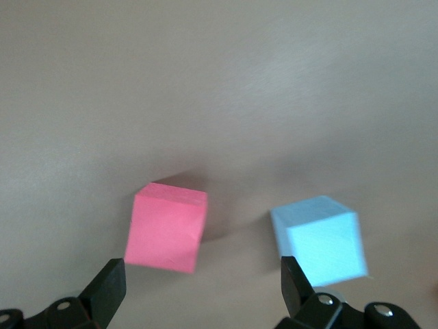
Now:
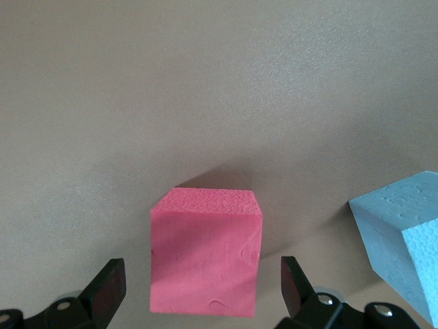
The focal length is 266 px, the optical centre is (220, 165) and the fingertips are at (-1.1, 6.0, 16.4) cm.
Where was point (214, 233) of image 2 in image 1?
[174, 216]
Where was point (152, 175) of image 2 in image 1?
[136, 171]
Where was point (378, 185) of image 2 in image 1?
[290, 200]
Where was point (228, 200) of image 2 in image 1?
[187, 196]
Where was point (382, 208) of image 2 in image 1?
[286, 214]
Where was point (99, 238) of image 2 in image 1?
[88, 211]
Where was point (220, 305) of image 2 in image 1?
[171, 262]
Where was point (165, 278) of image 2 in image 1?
[137, 241]
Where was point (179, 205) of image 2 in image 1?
[154, 195]
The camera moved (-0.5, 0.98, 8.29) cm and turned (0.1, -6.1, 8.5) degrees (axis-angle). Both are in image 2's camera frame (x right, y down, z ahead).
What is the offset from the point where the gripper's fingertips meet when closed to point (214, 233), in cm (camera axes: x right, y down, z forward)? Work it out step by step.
In image 1: (174, 216)
Lens distortion: small
With the camera's turn undone = (174, 216) rotated by (-0.1, 6.1, -8.5) degrees = (211, 220)
Disparity in y = 220 − 233 = -13 px
Pixels from centre = 220 − 165 = 55 px
Depth = (focal length × move down − pixels from centre × move ahead) / disparity = (266 × 0.98 − 55 × 8.29) / (-13) = (260.68 − 455.95) / (-13) = -195.27 / (-13) = 15.0 cm
Right of the camera = (x − centre x) × depth / focal length = (214 − 220) × 15.0 / 266 = -0.3 cm
Down from the camera = (y − centre y) × depth / focal length = (233 − 165) × 15.0 / 266 = 3.8 cm
From the fingertips = (right, down, depth) − fingertips = (-0.3, 3.8, 15.0) − (-1.1, 6.0, 16.4) = (0.8, -2.2, -1.4) cm
Would the fingertips close on that exact spot? no
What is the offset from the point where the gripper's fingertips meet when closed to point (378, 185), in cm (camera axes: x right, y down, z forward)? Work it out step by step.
In image 1: (290, 200)
Lens distortion: small
With the camera's turn undone = (290, 200) rotated by (-0.1, 6.1, -8.5) degrees = (326, 188)
Disparity in x = 326 − 378 = -52 px
Pixels from centre = 326 − 220 = 106 px
Depth = (focal length × move right − pixels from centre × move ahead) / disparity = (266 × (-0.5) − 106 × 8.29) / (-52) = (-133 − 878.74) / (-52) = -1011.74 / (-52) = 19.5 cm
Right of the camera = (x − centre x) × depth / focal length = (378 − 220) × 19.5 / 266 = 11.6 cm
Down from the camera = (y − centre y) × depth / focal length = (185 − 165) × 19.5 / 266 = 1.5 cm
From the fingertips = (right, down, depth) − fingertips = (11.6, 1.5, 19.5) − (-1.1, 6.0, 16.4) = (12.7, -4.5, 3.1) cm
Would the fingertips close on that exact spot? no
